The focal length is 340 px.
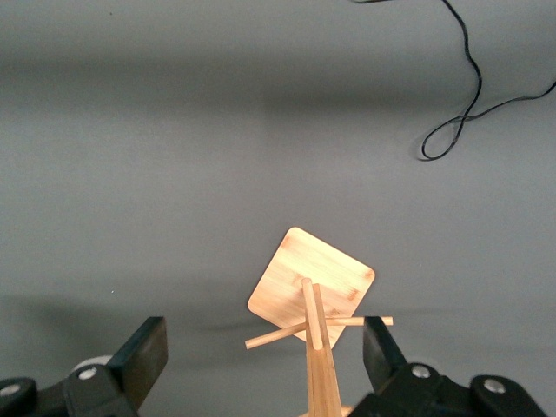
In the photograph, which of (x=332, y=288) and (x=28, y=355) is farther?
(x=28, y=355)

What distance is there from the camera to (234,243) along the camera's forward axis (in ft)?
1.879

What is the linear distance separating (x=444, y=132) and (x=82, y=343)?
0.723 meters

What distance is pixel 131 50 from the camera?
0.562 metres

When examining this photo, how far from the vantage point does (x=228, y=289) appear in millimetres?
578

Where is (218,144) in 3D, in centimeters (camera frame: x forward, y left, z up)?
(56.5, 10.4, 10.9)

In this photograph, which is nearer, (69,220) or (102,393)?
(102,393)

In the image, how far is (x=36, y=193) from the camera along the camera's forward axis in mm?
583

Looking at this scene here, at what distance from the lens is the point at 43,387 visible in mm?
603

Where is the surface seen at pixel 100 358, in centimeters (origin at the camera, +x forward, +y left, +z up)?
(57.8, 31.3, -25.8)

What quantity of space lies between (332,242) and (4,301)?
1.943 ft

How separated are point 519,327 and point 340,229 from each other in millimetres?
345

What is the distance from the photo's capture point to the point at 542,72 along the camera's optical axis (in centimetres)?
53.6

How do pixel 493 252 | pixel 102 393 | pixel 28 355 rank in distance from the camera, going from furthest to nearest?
pixel 28 355 → pixel 493 252 → pixel 102 393

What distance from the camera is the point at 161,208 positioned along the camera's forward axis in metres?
0.575

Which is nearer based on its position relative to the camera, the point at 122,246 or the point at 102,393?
the point at 102,393

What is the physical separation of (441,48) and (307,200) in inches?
12.97

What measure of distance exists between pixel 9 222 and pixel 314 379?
1.976ft

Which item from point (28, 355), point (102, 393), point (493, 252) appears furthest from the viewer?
point (28, 355)

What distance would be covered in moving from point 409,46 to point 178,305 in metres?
0.582

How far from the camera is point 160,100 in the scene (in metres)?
0.565

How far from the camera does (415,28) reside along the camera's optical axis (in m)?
0.541

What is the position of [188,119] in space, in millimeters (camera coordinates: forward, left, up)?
(565, 154, 152)
